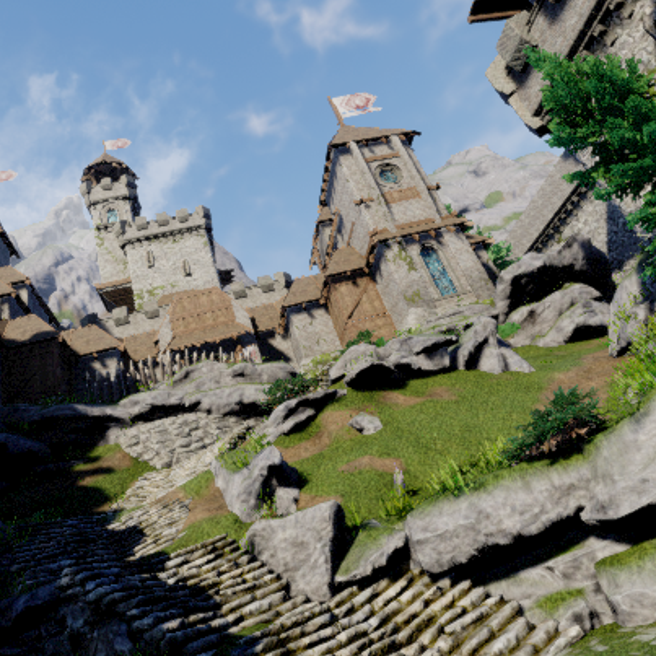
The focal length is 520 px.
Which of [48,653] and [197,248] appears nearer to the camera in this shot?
[48,653]

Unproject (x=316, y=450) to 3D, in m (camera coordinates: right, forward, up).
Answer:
(-0.43, 17.65, -3.93)

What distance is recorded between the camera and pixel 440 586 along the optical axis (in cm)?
1047

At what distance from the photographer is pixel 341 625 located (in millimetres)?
9767

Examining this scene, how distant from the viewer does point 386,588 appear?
35.6 feet

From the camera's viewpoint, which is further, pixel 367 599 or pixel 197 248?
pixel 197 248

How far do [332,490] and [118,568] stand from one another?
230 inches

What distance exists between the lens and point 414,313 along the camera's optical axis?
103 ft

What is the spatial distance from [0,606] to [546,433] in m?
11.3

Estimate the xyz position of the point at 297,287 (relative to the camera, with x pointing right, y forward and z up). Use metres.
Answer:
(-2.46, 39.68, 3.27)

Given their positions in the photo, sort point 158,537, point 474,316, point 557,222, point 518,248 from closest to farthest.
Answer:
point 158,537 → point 474,316 → point 557,222 → point 518,248

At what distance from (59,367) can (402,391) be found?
2150 cm

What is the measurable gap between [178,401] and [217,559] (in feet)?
44.4

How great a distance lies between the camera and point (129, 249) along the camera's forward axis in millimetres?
61674

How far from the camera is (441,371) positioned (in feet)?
72.0

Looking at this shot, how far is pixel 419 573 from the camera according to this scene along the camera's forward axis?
11.0 m

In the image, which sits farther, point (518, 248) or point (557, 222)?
point (518, 248)

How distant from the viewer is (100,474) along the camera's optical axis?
22.1m

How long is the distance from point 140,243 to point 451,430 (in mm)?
54067

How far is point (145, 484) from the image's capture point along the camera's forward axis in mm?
21142

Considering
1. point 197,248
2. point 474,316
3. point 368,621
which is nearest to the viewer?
point 368,621

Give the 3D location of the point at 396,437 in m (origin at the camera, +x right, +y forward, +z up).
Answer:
(2.15, 17.30, -3.41)

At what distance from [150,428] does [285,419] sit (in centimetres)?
861
